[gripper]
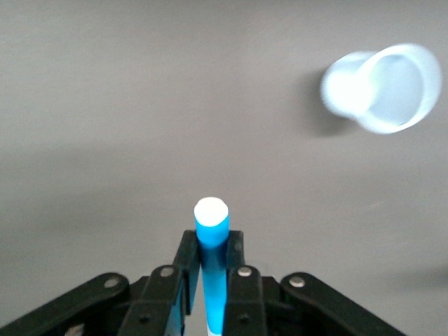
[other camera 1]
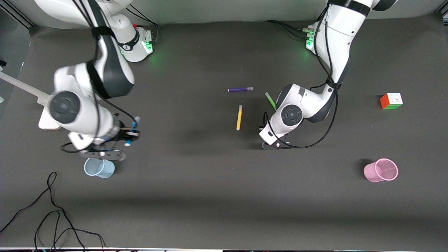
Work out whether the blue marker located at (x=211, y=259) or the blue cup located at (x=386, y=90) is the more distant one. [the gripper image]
The blue cup.
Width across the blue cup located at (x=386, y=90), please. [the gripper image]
Roughly 9 cm.
